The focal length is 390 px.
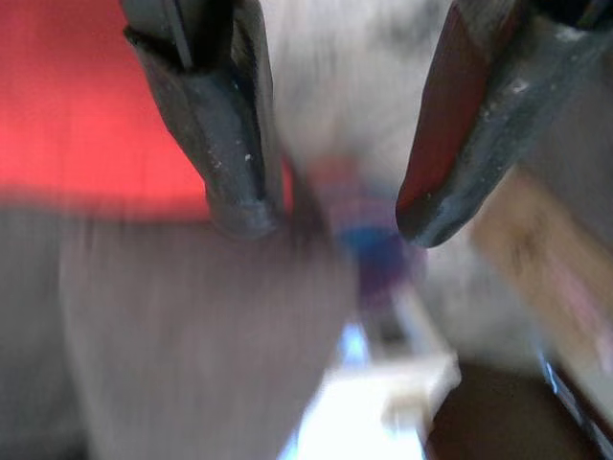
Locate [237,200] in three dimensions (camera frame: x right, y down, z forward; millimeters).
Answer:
(-14, -6, 78)

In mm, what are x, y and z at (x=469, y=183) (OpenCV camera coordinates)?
(29, -8, 70)

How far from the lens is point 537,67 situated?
0.06 meters

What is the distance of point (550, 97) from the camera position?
64 mm

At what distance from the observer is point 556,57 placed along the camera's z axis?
0.06 metres

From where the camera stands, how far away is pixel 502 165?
0.217 ft

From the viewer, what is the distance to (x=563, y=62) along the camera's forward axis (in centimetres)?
6.3

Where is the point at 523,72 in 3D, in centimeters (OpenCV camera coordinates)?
(3.5, -2.6, 6.4)

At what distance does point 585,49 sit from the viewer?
0.206 feet

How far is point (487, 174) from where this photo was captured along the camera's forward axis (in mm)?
68

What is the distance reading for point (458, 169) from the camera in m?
0.07

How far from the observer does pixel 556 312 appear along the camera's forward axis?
830 mm
